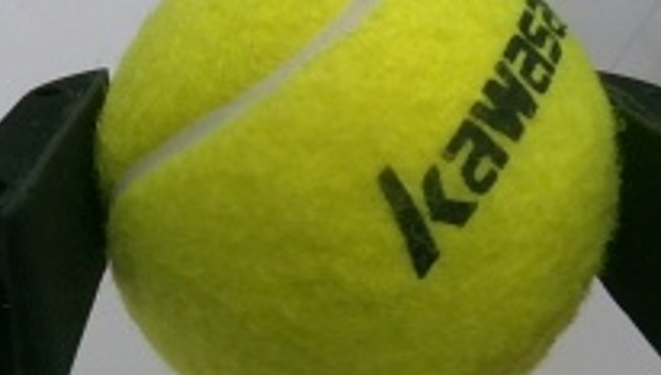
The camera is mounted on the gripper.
Q1. Distance of point 370,161 relative to point 335,360 (centimetres)? Number only.
A1. 2

Q2. Tell me which of point 521,107 and point 614,46 sits nearer to the lens.
A2. point 521,107

Q3. Say the depth of point 335,360. Answer in centimetres. Number only.
A3. 8

Q4. Does point 223,312 fall at a range of less than 15 centimetres from the camera? (Y/N)
A4. Y

